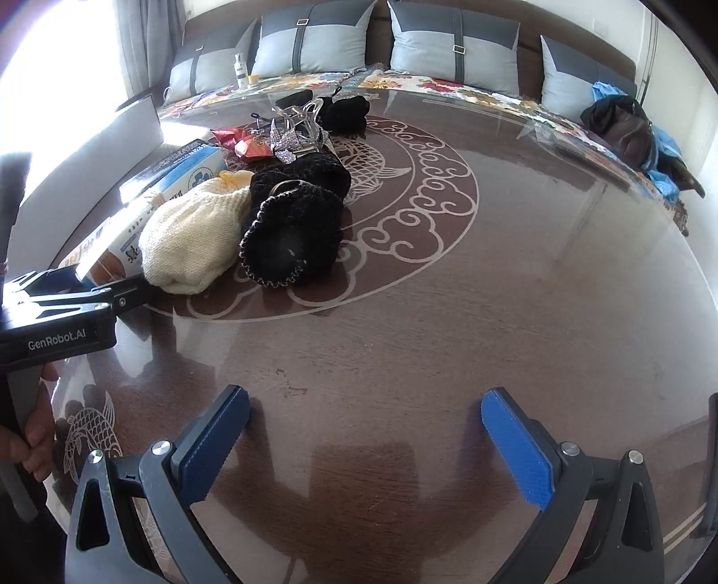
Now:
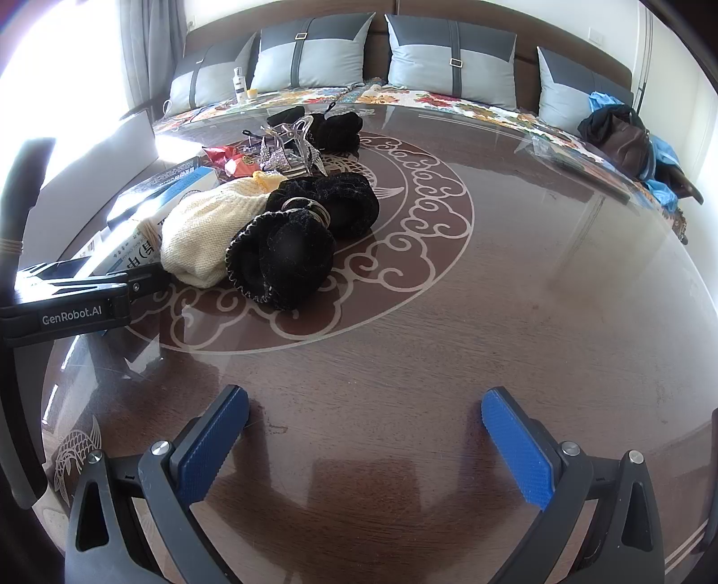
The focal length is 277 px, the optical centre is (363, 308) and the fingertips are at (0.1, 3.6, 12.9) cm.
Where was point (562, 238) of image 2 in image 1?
[564, 220]
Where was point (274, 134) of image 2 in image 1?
[285, 115]
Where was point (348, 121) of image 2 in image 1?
[356, 104]
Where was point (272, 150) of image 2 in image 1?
[281, 131]
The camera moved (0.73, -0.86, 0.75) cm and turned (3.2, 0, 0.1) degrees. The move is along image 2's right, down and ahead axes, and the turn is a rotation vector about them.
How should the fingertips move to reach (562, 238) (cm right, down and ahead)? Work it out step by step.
Match in image 1: (564, 220)
Lens distortion: too large to triangulate
Depth ≈ 18.5 cm
Right of the camera ≈ 16.8 cm
Down from the camera ≈ -5.9 cm
From the fingertips = (right, down, depth) − fingertips = (16.8, -5.9, 18.5) − (0.1, 3.6, 12.9) = (16.7, -9.5, 5.6) cm
Is that point where the fingertips would close? no
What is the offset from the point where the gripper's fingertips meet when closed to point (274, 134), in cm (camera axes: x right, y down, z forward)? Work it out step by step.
Match in image 1: (285, 115)
Lens distortion: large, but it mostly cancels out here
Without the rotation = (285, 115) rotated by (-3.2, 0, -0.1) degrees = (287, 137)
Parallax in x = 287 − 274 = 13 px
Pixels from centre = 287 − 363 = -76 px
Depth = (focal length × move right − pixels from centre × move ahead) ÷ parallax = (277 × 0.73 − (-76) × 0.75) ÷ 13 = (202.21 − (-57)) ÷ 13 = 259.21 ÷ 13 = 19.9 cm
Right of the camera ≈ -7.8 cm
Down from the camera ≈ -15.3 cm
From the fingertips = (right, down, depth) − fingertips = (-7.8, -15.3, 19.9) − (0.1, 3.6, 12.9) = (-7.9, -18.9, 7.0) cm
Is that point where the fingertips would close? no
